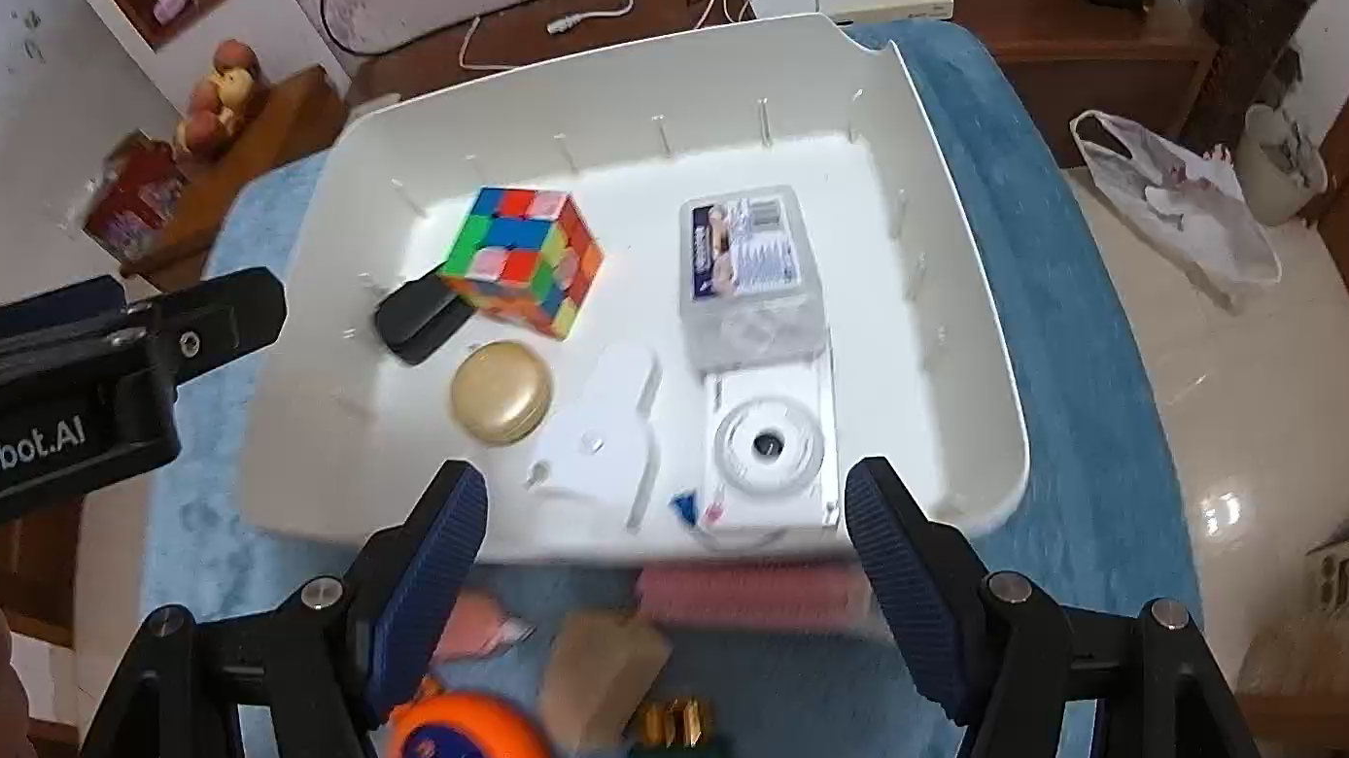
Which one's nearer, the blue quilted cloth or the colour cube?
the blue quilted cloth

What's the colour cube's width?
around 7.3 centimetres

From the blue quilted cloth seen at (840,752), how far is the colour cube seen at (521,260)?
around 26.0 centimetres

